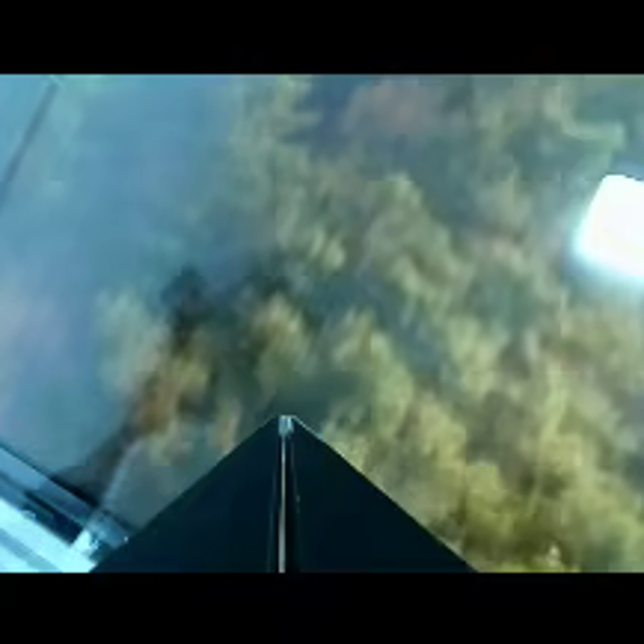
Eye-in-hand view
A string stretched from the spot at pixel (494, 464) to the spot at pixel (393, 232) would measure 13 cm.
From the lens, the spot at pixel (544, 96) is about 37 cm away.
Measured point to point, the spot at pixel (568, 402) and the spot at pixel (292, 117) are 23 cm apart.
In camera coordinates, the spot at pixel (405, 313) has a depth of 36 cm.
